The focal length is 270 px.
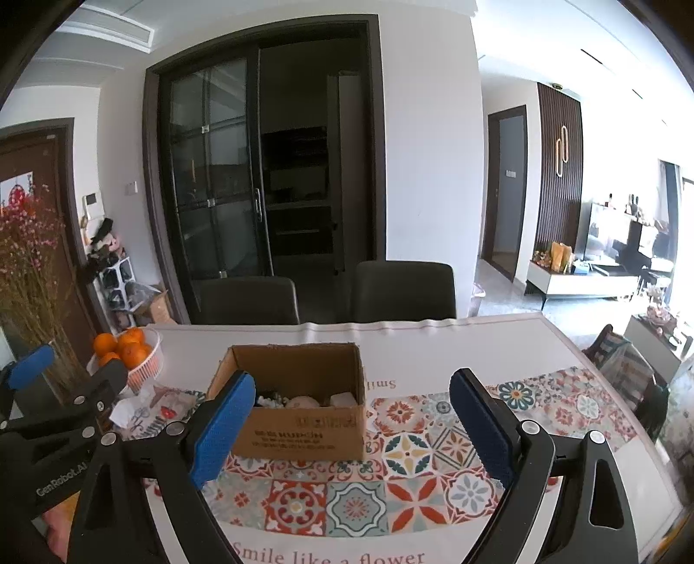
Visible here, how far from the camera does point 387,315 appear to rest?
950 millimetres

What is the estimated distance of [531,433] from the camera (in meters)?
0.066

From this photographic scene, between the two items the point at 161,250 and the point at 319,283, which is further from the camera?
the point at 319,283

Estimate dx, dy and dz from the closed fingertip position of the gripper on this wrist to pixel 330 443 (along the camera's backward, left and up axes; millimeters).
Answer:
(-234, 32, -183)

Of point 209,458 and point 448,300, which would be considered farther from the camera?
point 448,300

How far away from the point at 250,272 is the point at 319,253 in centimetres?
188.5

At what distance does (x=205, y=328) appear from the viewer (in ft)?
2.570

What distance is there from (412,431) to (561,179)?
294.2 cm

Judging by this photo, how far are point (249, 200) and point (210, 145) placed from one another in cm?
48.0

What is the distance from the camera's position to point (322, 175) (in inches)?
125.60

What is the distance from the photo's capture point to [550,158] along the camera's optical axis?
1841 millimetres

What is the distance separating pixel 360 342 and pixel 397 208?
39.15 inches

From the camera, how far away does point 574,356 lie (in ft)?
1.844

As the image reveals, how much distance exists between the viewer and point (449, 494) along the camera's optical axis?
319mm

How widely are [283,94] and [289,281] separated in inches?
120.87

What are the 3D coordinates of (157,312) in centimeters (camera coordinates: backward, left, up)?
(-155.8, 139.5, -9.9)

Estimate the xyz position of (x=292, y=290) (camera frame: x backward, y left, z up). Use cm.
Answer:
(-82.4, 18.1, 2.6)

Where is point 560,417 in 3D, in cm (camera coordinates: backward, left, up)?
(-40.1, -45.2, -25.6)

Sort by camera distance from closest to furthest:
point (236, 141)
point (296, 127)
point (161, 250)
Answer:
point (236, 141), point (161, 250), point (296, 127)

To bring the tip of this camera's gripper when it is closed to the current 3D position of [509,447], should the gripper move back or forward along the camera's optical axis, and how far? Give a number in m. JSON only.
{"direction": "back", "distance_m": 0.065}

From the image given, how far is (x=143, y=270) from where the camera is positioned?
61.12 inches

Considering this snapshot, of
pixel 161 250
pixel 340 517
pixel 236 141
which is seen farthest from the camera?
pixel 161 250

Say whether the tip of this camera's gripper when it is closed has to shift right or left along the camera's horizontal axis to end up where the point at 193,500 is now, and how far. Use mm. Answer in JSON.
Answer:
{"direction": "left", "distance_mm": 42}

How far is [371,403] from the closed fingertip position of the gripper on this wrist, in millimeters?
428

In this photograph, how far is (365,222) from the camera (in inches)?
66.54

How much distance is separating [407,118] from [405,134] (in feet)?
0.319

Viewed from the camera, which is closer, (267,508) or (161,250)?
(267,508)
